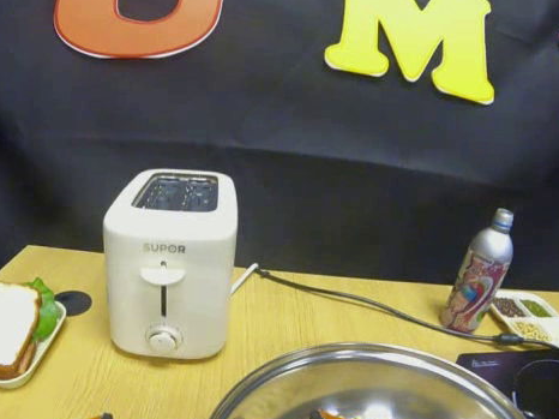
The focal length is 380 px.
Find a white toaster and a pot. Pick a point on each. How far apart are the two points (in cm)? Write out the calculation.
White toaster: at (169, 222), depth ≈ 31.7 cm
Pot: at (388, 384), depth ≈ 29.6 cm
Offset across the image ≈ 24.6 cm
Depth offset = 31.7 - 29.6 = 2.1 cm
Total distance = sqrt(offset across the image^2 + depth offset^2) = sqrt(24.6^2 + 2.1^2) = 24.7 cm
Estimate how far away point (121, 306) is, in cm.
33.4
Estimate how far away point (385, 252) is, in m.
0.665
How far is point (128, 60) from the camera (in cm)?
49.8
